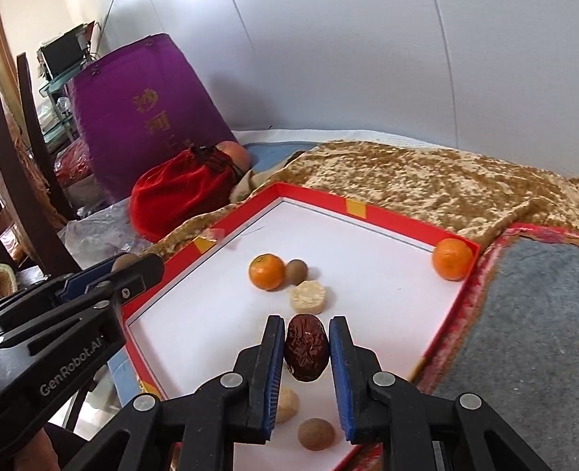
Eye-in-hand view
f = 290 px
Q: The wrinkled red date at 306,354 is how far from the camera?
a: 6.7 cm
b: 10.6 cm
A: b
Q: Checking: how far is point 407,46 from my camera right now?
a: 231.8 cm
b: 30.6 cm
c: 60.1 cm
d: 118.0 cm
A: b
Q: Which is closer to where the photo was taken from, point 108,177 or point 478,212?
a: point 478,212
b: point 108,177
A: a
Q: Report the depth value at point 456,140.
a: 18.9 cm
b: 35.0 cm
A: b
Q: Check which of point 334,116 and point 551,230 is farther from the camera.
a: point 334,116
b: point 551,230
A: a
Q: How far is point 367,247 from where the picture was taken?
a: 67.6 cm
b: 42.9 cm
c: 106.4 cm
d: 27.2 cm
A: d
